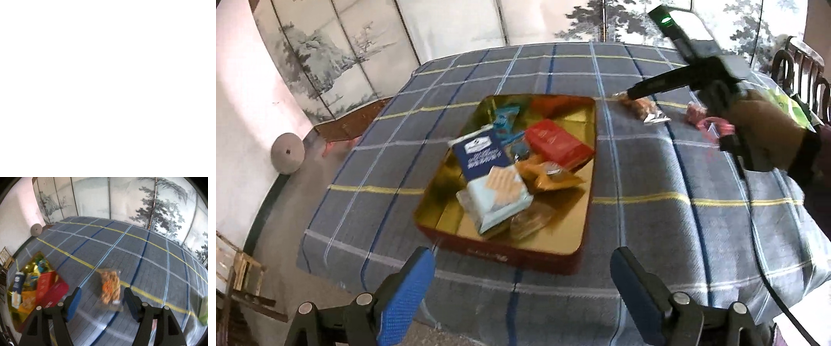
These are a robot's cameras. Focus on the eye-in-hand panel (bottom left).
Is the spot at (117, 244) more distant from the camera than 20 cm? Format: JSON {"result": true}
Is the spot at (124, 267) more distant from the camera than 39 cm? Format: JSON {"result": false}
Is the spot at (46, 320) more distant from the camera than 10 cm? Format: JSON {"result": false}
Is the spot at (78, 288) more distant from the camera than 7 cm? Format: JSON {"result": true}
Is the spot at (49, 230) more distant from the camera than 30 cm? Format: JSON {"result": true}
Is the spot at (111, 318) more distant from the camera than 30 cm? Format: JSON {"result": false}
